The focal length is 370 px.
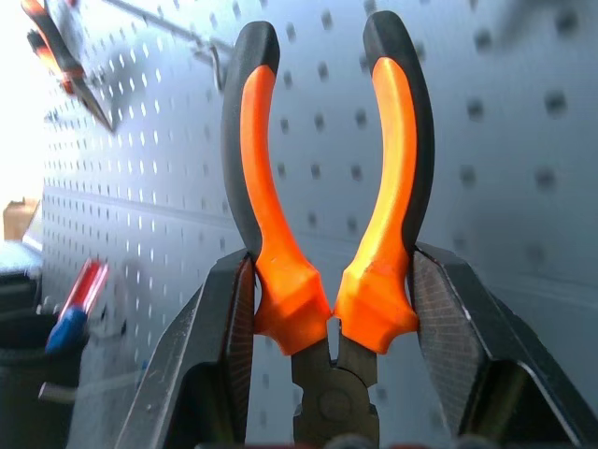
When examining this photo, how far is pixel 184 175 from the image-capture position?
0.843 ft

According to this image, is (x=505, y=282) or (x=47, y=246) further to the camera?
(x=47, y=246)

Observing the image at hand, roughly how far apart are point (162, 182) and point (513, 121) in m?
0.234

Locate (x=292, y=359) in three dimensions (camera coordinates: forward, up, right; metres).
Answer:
(0.087, -0.032, 0.000)

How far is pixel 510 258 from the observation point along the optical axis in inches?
4.95

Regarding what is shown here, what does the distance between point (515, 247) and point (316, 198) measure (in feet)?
0.283

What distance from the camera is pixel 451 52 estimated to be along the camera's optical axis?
13.4 cm

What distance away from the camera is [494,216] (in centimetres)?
12.8

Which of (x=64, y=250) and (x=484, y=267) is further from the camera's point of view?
(x=64, y=250)

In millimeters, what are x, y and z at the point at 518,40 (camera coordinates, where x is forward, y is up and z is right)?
(120, 61, 74)

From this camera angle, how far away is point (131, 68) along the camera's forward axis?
1.000ft

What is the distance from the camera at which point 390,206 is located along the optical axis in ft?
0.282

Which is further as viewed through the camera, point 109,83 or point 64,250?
point 64,250

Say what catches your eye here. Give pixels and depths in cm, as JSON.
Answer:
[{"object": "orange-and-black pliers", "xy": [376, 245], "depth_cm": 8.6}]

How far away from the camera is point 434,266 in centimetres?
8.0

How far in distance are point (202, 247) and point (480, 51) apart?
187 millimetres

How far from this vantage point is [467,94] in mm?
131

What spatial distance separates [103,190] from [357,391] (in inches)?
13.72
